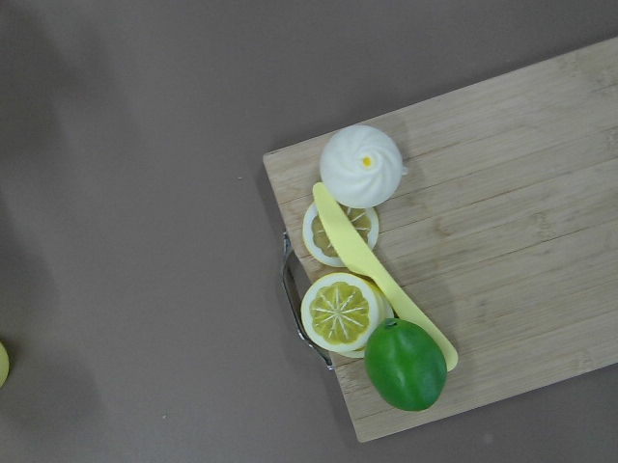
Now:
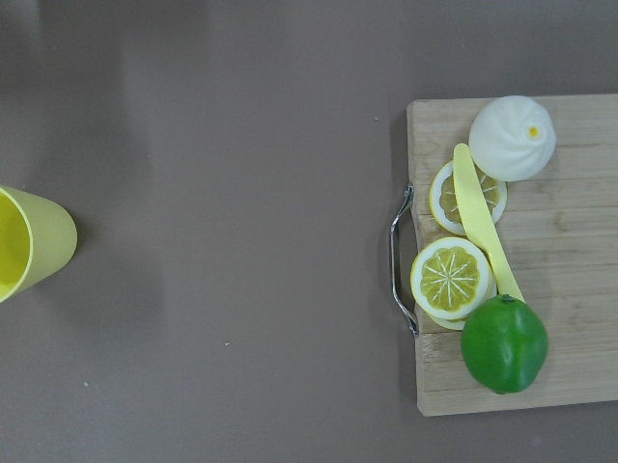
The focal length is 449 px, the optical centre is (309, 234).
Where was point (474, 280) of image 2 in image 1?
[364, 308]
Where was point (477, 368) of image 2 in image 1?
[381, 395]
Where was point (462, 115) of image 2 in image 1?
[313, 154]
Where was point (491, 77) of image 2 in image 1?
[338, 107]
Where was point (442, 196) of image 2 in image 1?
[315, 235]
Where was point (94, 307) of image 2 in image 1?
[41, 414]
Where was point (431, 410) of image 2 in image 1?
[365, 436]
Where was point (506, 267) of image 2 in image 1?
[395, 286]
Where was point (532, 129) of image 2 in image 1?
[365, 159]
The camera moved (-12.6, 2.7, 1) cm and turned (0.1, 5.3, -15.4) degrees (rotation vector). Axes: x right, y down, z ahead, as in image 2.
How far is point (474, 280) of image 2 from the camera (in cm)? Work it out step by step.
Same point in image 1: (364, 308)
Lens distortion: small
Corrected for the turn = (364, 308) rotated by (-0.1, -5.3, 15.4) degrees = (301, 315)
Parallax in x = 301 - 474 = -173 px
Pixels from centre = 301 - 309 = -8 px
Depth = (focal length * move right - pixels from centre * move ahead) / parallax = (449 * (-12.6) - (-8) * 1) / (-173) = (-5657.4 - (-8)) / (-173) = -5649.4 / (-173) = 32.7 cm
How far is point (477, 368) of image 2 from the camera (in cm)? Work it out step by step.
Same point in image 1: (381, 395)
Lens distortion: small
Corrected for the turn = (381, 395) rotated by (-0.1, -5.3, 15.4) degrees = (294, 403)
Parallax in x = 294 - 477 = -183 px
Pixels from centre = 294 - 309 = -15 px
Depth = (focal length * move right - pixels from centre * move ahead) / parallax = (449 * (-12.6) - (-15) * 1) / (-183) = (-5657.4 - (-15)) / (-183) = -5642.4 / (-183) = 30.8 cm
